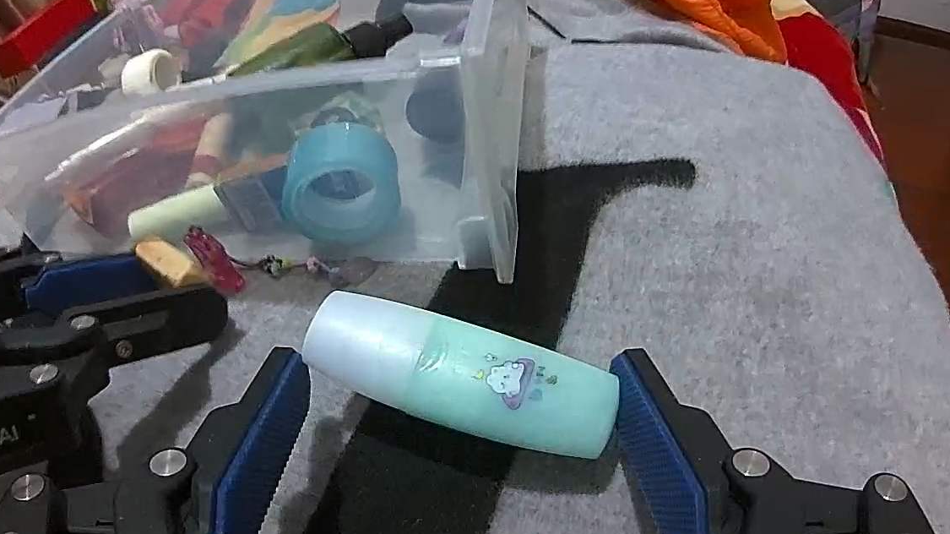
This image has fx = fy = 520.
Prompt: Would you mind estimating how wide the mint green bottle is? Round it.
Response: 2 cm

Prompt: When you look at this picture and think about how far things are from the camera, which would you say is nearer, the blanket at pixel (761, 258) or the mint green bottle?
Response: the mint green bottle

